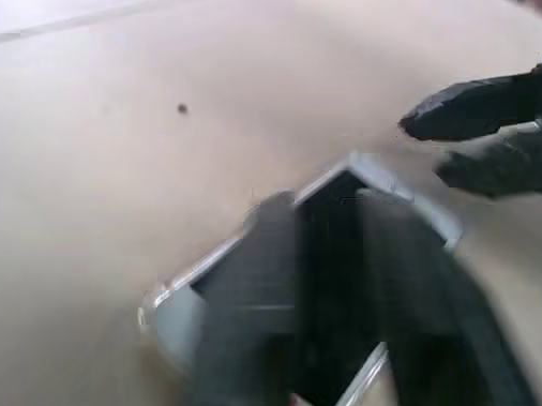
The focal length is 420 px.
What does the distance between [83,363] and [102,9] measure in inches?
7.28

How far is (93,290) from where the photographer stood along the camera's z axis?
0.359 feet

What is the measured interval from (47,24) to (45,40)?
15 millimetres

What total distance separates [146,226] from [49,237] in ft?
0.08

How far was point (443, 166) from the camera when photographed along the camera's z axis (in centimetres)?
18.8

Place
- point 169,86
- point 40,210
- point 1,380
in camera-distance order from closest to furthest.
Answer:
point 1,380 < point 40,210 < point 169,86

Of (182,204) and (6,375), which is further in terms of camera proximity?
(182,204)

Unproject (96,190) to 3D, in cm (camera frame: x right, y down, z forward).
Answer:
(-5.4, -0.4, 13.4)

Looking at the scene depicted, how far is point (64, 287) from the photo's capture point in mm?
108

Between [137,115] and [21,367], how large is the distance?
0.327 feet

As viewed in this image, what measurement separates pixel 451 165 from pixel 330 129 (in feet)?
0.19

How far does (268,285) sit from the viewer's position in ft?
0.22

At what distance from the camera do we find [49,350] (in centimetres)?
9.6

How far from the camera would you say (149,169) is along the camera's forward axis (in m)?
0.15

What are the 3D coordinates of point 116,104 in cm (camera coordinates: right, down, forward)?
(-6.0, -3.8, 16.5)

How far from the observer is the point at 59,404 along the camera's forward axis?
0.09 meters

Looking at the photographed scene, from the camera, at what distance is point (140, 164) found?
0.15 meters

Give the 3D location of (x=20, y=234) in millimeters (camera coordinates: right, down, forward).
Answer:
(-66, 8, 115)

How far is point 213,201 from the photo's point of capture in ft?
0.47

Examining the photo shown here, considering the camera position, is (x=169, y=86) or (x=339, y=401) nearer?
(x=339, y=401)

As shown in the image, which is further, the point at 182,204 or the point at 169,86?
the point at 169,86

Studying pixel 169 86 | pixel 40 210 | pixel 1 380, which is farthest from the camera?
pixel 169 86
